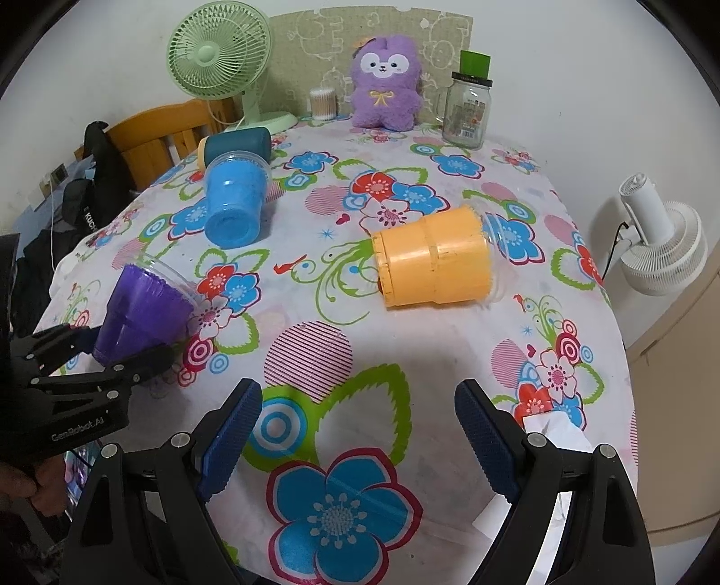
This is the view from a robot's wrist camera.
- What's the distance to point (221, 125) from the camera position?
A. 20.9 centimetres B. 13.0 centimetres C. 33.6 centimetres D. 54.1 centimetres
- D
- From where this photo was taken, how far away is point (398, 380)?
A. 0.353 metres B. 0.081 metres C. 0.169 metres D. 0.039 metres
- C
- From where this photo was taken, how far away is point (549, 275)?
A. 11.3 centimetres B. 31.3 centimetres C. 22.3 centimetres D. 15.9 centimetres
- C
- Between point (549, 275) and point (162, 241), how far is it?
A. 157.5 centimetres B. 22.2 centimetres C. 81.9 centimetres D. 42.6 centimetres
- D
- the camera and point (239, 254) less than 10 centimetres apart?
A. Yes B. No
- B
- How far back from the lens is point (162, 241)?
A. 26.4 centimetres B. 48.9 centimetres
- A
